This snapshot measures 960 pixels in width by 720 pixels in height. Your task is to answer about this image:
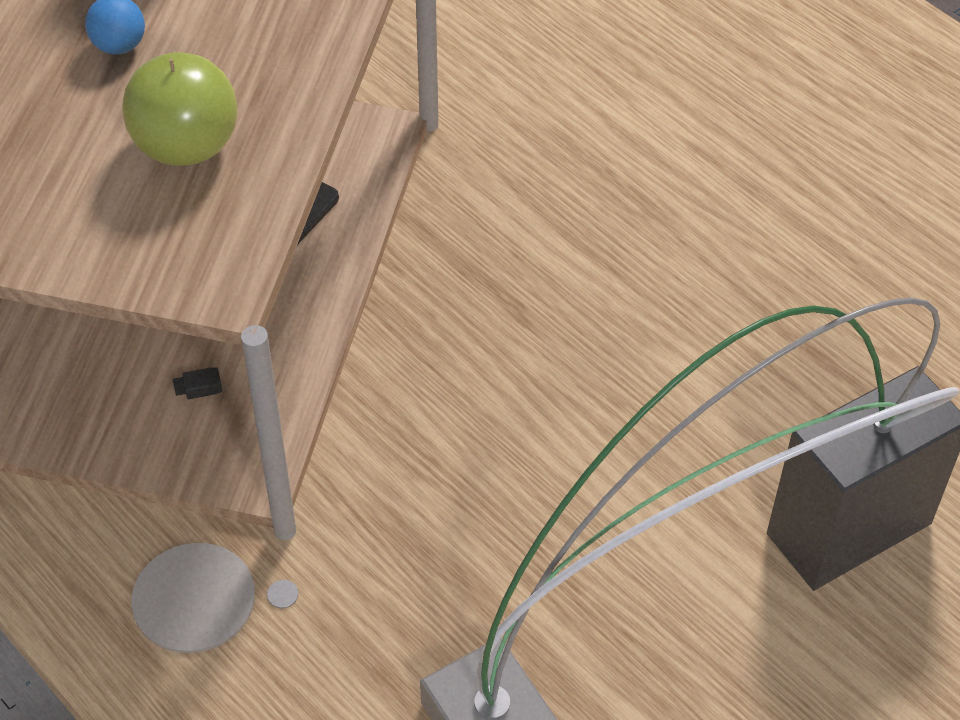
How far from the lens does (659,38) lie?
1681mm

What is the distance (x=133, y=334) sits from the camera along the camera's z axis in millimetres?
1449

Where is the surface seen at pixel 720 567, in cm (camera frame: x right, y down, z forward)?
(18.0, 15.5, 133.6)

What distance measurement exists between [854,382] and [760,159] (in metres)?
0.251

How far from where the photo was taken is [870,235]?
5.034ft

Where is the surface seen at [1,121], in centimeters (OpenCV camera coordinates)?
(-34.2, -17.0, 127.6)

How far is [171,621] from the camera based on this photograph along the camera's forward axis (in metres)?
1.302

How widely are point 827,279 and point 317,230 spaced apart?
0.433 m

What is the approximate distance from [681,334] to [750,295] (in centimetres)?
7.3

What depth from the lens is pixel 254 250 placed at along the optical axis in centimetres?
120.5

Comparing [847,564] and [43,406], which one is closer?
[847,564]

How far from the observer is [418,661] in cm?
128.8

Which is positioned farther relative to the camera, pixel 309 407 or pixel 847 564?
pixel 309 407

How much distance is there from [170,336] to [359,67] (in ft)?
0.948

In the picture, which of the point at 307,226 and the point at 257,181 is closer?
the point at 257,181

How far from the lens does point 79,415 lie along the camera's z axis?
4.595 feet

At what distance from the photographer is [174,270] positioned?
1.194 meters

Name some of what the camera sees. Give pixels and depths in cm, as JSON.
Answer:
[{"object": "coaster", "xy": [193, 597], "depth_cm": 131.4}, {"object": "ball", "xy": [115, 25], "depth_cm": 128.6}]
